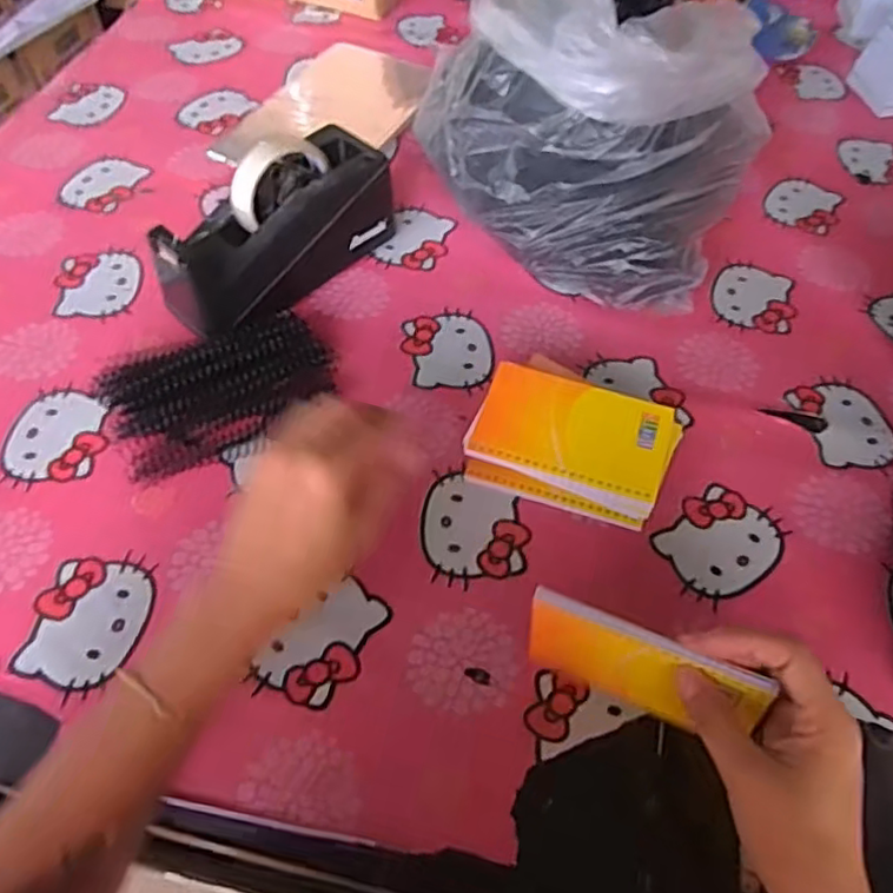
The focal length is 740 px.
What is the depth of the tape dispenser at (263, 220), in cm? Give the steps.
Edges: (166, 306), (384, 154)
Physical size ≈ 22.1 cm
Size in the image = √((384 − 166)² + (306 − 154)²) = 266 px
Depth = focal length × physical size ÷ size in the image = 740 × 22.1 ÷ 266 = 61.5 cm
